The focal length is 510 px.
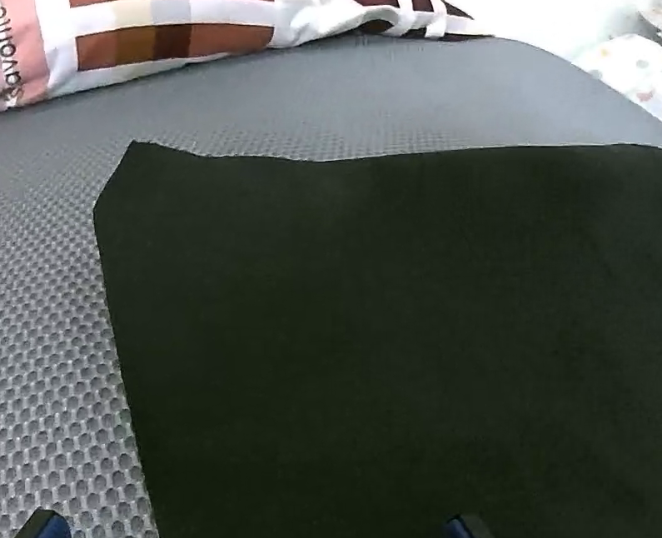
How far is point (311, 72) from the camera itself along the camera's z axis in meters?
0.39

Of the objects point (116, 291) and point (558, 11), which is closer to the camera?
point (116, 291)

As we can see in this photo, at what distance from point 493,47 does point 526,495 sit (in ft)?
1.84

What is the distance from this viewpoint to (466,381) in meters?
0.16

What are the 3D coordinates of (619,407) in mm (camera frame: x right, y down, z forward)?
(106, 43, 159)

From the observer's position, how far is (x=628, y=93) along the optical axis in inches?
29.26

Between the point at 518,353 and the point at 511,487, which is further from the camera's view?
the point at 518,353

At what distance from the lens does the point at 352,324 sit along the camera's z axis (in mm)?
176

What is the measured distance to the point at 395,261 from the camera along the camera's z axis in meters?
0.20

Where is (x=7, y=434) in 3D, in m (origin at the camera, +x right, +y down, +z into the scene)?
(-0.105, 0.051, 0.136)

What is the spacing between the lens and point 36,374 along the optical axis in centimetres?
15.6

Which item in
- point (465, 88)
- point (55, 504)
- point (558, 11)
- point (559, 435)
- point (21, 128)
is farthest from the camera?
point (558, 11)

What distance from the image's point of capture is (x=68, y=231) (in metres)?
0.22

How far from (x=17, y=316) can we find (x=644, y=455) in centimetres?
24.0

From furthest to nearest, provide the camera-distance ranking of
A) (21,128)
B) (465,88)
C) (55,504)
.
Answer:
1. (465,88)
2. (21,128)
3. (55,504)

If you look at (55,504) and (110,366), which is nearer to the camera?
(55,504)

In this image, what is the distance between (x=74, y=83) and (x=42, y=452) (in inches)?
11.61

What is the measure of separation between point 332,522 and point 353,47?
0.44 meters

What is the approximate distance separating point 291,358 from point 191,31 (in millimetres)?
302

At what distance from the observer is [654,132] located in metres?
0.46

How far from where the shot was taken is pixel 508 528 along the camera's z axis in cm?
12.7

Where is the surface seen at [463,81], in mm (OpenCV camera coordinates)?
(122, -172, 432)

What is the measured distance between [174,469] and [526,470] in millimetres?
107
